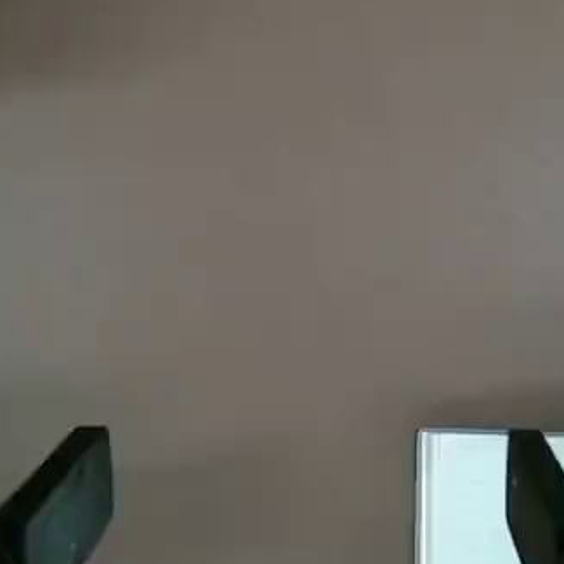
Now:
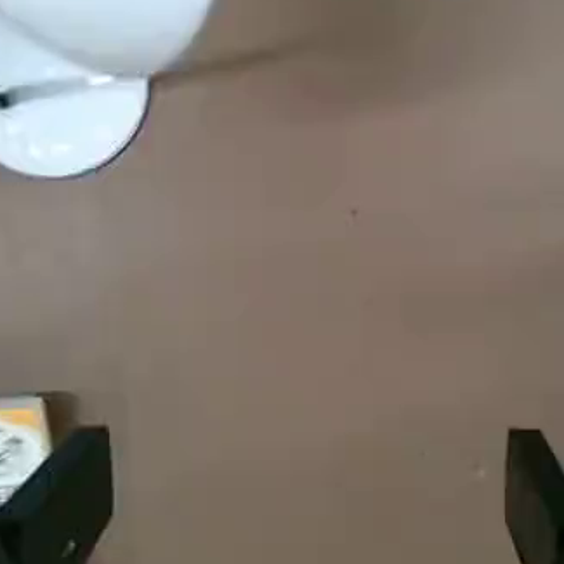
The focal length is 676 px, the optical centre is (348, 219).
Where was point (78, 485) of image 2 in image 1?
on the gripper
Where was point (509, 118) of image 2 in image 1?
[140, 133]
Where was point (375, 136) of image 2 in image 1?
out of view
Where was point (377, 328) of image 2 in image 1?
out of view
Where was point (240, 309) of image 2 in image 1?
out of view
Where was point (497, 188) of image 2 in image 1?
[108, 231]
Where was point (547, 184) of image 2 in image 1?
[184, 234]
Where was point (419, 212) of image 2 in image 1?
out of view
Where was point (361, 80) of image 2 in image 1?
out of view
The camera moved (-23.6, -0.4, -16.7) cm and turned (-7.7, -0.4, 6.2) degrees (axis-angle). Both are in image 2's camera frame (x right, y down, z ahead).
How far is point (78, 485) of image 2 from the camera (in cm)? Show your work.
In image 1: it moves with the camera, so can't triangulate
Depth by eye ≈ 12.5 cm
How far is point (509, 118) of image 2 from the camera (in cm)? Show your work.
In image 1: (140, 133)
Lens distortion: small
With the camera's turn undone = (140, 133) rotated by (7.7, 0.4, -6.2) degrees = (127, 63)
Disparity in x = 127 − 509 = -382 px
Pixels from centre = 127 − 348 = -221 px
Depth = (focal length × move right − pixels from centre × move ahead) ÷ disparity = (676 × (-23.6) − (-221) × (-16.7)) ÷ (-382) = (-15953.6 − 3690.7) ÷ (-382) = -19644.3 ÷ (-382) = 51.4 cm
